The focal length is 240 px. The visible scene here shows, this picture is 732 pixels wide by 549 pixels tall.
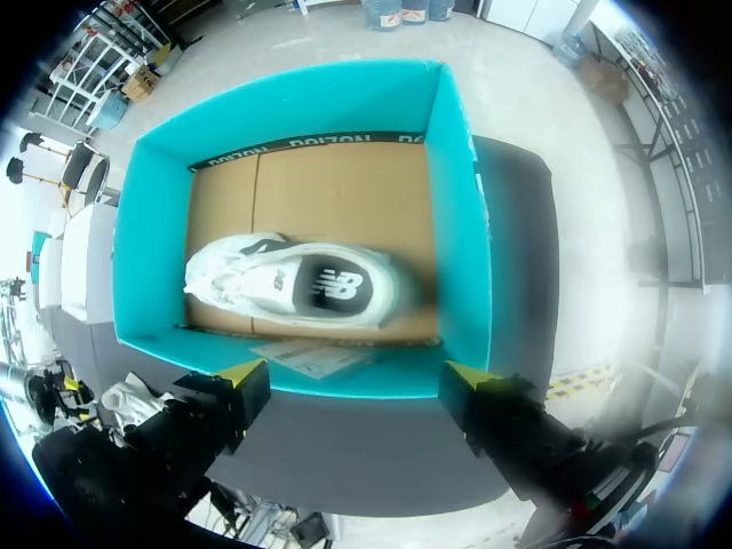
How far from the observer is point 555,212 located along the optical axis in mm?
279

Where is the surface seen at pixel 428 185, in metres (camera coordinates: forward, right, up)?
(0.295, 0.092, 0.122)

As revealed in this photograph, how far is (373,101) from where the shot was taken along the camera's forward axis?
0.702 feet

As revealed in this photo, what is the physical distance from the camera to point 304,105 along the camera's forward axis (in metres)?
0.218

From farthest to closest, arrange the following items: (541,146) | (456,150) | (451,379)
1. (541,146)
2. (456,150)
3. (451,379)

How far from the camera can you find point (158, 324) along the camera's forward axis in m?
0.267

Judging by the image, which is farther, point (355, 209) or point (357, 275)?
point (355, 209)

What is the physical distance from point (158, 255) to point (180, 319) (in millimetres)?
115

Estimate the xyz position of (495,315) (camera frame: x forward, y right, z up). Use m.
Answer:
(0.290, 0.188, -0.051)

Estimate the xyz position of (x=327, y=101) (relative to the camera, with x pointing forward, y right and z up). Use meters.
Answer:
(0.213, -0.034, 0.194)

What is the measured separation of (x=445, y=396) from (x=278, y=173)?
342mm

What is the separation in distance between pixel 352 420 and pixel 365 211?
294 millimetres

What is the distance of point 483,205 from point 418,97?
157 mm

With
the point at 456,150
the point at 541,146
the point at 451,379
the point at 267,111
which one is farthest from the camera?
the point at 541,146

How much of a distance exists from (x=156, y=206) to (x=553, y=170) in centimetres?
63.9

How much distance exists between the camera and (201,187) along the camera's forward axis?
0.333 meters

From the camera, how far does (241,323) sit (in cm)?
32.4

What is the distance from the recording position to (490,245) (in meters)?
0.145

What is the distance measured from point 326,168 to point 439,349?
0.902 ft

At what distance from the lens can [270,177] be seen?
31.9 cm

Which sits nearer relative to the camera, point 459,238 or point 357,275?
point 459,238

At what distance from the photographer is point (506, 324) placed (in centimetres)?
28.8

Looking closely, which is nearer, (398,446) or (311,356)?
(311,356)
